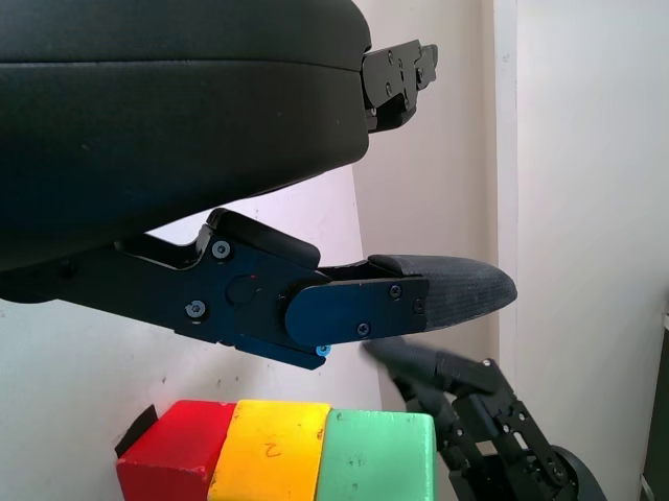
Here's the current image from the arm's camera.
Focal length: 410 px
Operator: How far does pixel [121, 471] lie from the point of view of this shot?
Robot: Pixel [121, 471] sits about 6 inches away.
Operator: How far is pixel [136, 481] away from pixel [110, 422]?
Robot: About 1 inch.
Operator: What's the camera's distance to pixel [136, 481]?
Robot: Roughly 6 inches.
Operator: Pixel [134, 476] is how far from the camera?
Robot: It's roughly 6 inches from the lens.
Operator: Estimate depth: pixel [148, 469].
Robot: 5 inches, roughly.
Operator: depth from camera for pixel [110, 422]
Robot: About 6 inches.
